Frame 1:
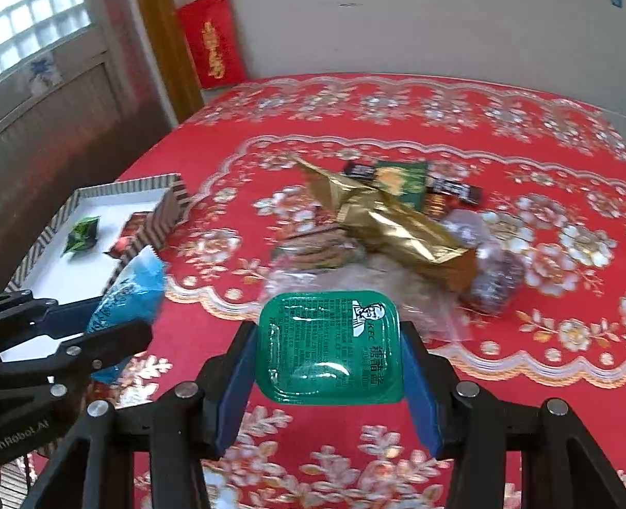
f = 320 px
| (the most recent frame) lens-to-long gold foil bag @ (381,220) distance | 214 millimeters. |
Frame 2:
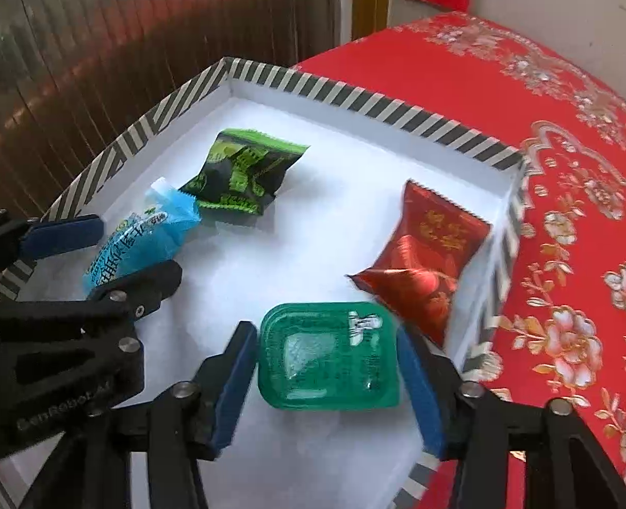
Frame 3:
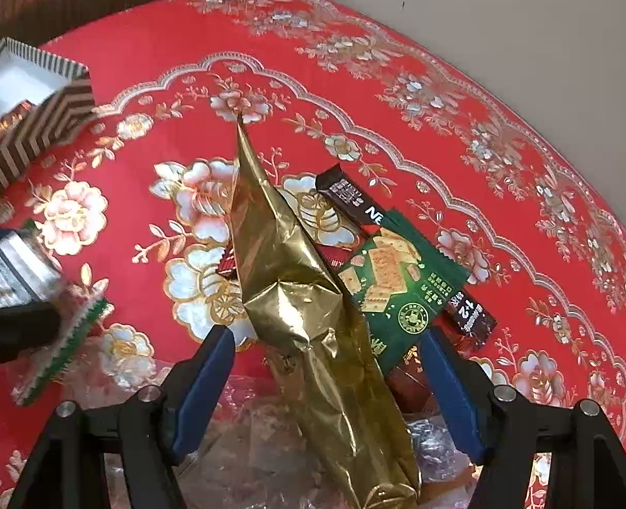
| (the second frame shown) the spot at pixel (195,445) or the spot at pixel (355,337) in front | The spot at pixel (195,445). |
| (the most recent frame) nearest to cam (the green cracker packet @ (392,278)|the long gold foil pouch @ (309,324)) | The long gold foil pouch. |
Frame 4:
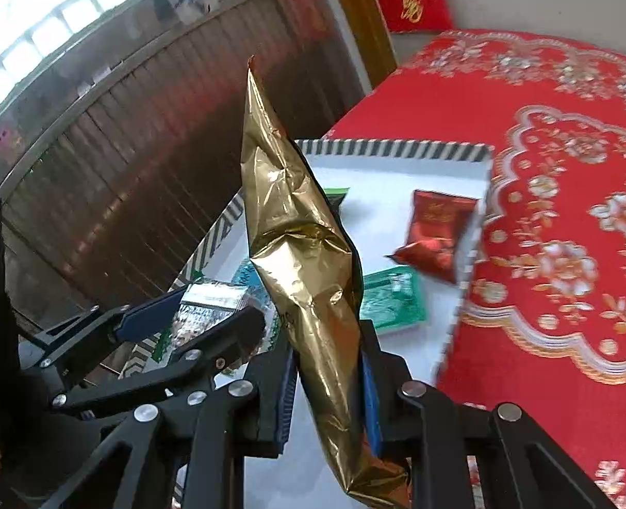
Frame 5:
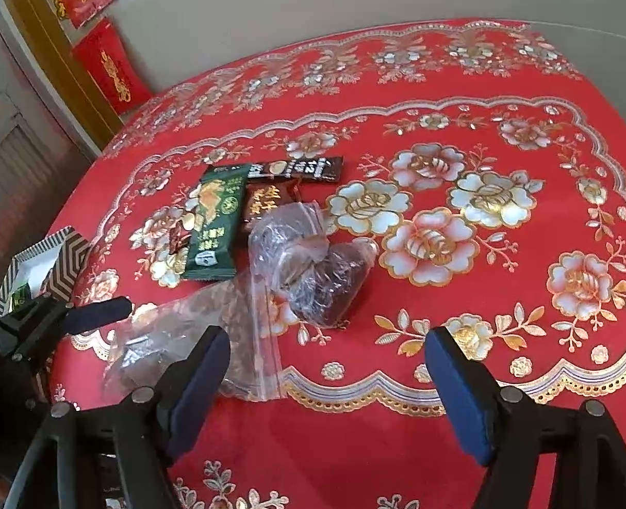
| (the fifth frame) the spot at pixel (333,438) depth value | 145 millimeters. |
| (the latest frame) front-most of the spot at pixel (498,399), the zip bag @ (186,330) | The spot at pixel (498,399). |
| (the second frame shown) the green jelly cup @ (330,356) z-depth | 115 millimeters. |
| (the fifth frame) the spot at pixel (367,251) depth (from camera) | 172 millimeters. |
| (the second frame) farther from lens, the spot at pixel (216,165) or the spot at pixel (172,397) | The spot at pixel (216,165). |
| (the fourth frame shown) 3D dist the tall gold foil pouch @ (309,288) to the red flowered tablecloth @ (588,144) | 316 millimeters. |
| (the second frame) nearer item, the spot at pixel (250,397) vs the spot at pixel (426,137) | The spot at pixel (250,397). |
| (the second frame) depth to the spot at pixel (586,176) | 187 millimeters. |
